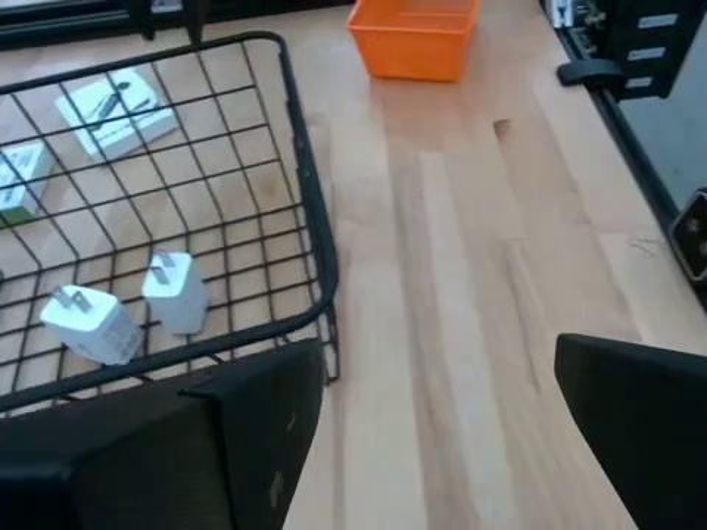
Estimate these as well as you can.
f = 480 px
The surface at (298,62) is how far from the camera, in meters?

It's roughly 0.505 m from the lens.

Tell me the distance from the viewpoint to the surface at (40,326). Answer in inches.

Roughly 13.7 in from the viewpoint.

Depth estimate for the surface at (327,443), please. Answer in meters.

Maybe 0.265 m.

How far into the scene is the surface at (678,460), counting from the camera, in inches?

It's about 2.7 in away.

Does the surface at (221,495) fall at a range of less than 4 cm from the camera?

no

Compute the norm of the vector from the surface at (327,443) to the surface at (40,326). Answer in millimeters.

roughly 227 mm

